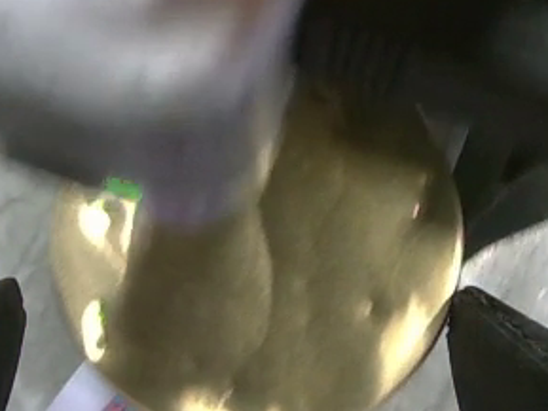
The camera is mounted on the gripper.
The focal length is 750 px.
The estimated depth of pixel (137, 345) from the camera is 144 millimetres.
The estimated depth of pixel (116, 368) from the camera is 144 millimetres.
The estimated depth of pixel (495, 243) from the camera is 161 millimetres.
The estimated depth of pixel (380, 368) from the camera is 141 millimetres.
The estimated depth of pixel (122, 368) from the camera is 144 millimetres.
